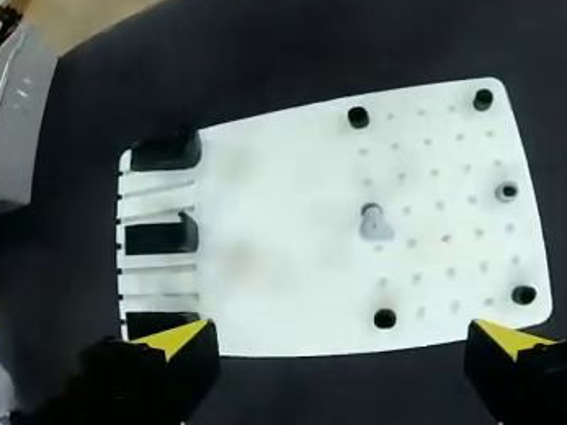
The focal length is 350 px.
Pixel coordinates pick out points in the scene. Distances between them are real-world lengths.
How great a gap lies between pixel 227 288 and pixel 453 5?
0.26m

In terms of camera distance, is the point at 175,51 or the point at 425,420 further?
the point at 175,51

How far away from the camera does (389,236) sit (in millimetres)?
163

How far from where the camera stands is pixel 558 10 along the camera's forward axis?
17.4 cm

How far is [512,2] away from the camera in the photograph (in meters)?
0.19

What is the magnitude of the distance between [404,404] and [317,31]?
0.871 ft

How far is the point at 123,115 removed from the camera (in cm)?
29.5

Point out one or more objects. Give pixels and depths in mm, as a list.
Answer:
- small grey earbud (371, 221): 163 mm
- board (278, 231): 212 mm

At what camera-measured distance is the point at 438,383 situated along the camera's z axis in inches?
6.64

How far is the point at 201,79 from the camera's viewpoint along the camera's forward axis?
268 mm

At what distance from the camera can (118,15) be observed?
1.60 m

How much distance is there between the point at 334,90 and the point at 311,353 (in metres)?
0.17

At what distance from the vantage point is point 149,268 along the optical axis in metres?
0.24

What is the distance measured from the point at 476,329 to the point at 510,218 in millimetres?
111

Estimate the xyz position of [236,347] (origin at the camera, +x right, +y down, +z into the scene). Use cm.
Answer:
(-3.3, 8.6, 21.1)

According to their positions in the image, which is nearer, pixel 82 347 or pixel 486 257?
pixel 486 257

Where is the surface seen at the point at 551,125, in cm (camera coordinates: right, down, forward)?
(16.9, -5.7, 16.8)
